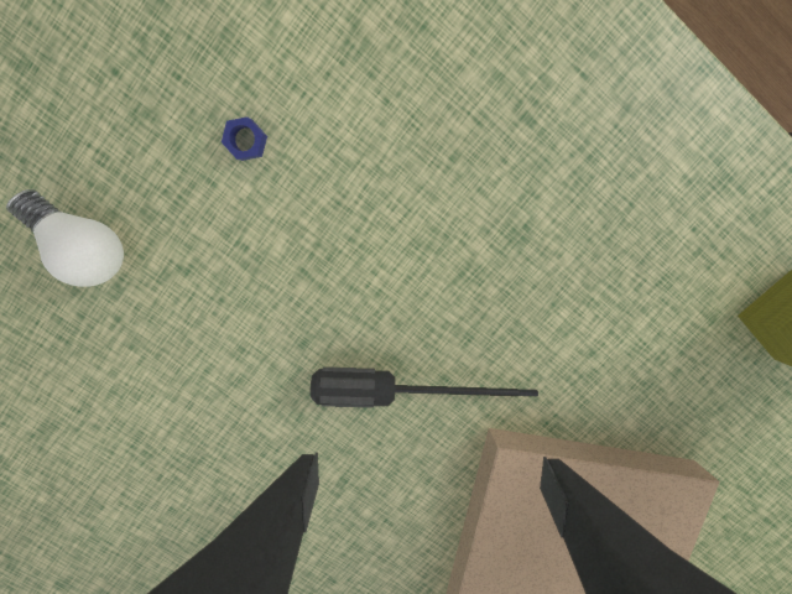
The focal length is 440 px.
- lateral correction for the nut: Left.
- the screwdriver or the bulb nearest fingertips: The screwdriver.
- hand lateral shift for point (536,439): 61 millimeters to the right.
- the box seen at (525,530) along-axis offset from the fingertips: 63 millimeters.
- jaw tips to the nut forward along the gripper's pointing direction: 83 millimeters.
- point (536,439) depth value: 230 millimeters.
